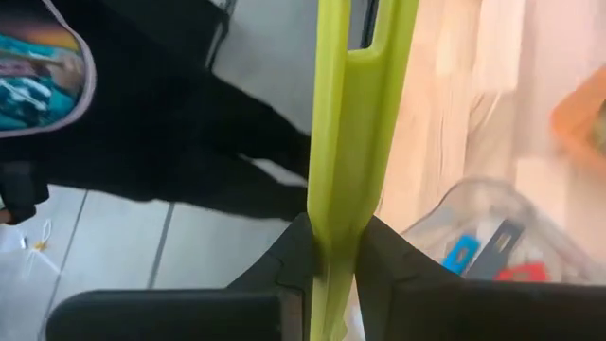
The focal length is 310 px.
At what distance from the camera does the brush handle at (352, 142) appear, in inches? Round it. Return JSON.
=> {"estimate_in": 3}
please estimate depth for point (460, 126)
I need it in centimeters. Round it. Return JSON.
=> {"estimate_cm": 37}
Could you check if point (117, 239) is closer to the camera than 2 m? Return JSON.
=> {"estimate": false}
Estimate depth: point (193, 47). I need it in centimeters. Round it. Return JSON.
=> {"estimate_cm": 217}
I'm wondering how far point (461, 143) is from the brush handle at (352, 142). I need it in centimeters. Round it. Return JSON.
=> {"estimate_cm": 34}
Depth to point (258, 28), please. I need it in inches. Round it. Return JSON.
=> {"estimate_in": 84}
